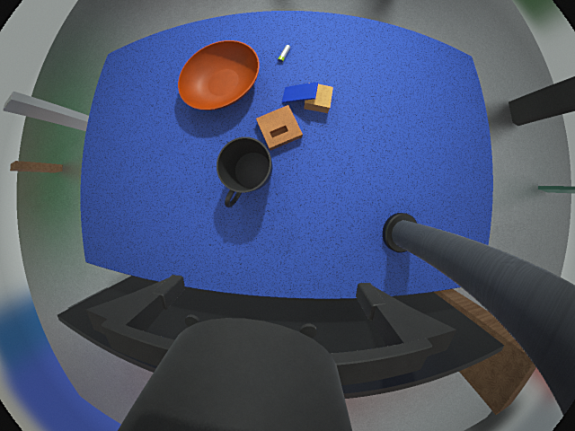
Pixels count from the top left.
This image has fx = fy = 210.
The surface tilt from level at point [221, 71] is 3°.
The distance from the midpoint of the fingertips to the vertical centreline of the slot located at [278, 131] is 190 mm.
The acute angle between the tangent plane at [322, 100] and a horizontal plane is 0°.
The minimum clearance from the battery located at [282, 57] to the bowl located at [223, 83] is 57 mm.
